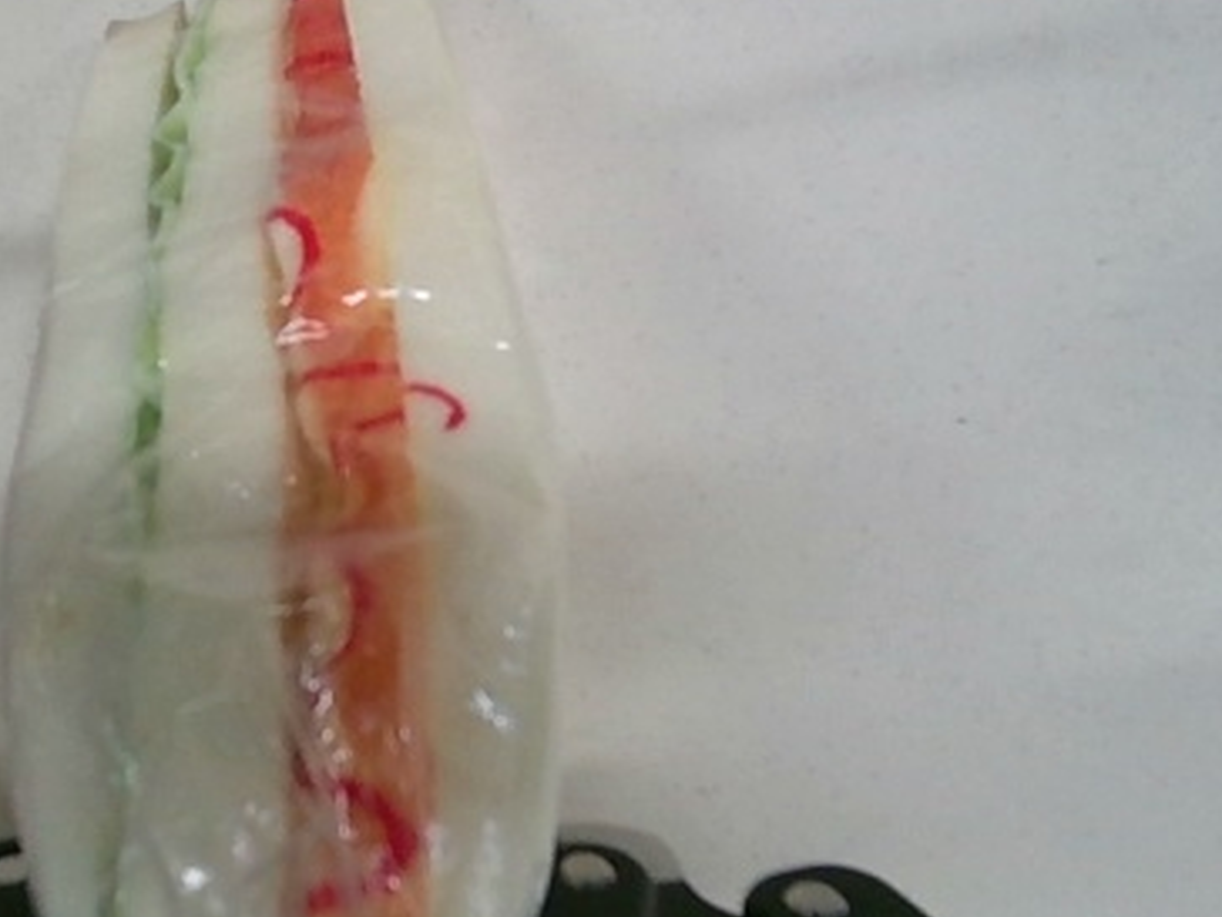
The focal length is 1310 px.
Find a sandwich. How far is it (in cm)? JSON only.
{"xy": [280, 525], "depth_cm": 11.2}
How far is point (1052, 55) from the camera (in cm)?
18.8
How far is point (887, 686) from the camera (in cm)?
19.0
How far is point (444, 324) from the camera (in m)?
0.124
